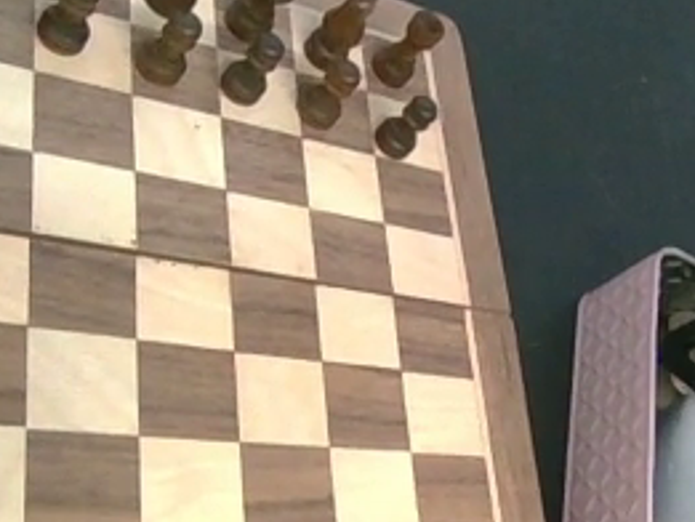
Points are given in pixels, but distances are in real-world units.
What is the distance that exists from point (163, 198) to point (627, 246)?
24.3 centimetres

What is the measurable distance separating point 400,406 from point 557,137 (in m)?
0.204

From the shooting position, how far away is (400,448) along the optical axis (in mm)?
346

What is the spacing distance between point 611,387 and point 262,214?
15.3 cm

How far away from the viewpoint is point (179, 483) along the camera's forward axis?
30.4cm

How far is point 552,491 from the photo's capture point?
40.3cm

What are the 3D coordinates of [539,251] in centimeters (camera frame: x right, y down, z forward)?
(8.5, -0.4, 46.0)

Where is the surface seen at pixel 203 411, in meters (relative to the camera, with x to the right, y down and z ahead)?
(-0.042, 0.045, 0.318)

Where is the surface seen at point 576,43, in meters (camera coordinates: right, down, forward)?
(0.121, -0.113, 0.549)

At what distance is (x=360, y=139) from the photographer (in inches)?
15.84

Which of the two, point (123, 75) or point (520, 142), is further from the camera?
point (520, 142)

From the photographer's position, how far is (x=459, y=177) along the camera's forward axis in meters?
0.420

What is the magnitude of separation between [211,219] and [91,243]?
4.1cm

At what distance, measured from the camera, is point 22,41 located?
0.348m

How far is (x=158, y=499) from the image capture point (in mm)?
299

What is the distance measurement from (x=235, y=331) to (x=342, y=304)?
0.139ft

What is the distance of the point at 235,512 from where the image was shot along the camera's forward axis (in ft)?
1.011

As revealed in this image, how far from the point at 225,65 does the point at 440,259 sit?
0.338 ft

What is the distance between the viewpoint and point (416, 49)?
0.413 metres
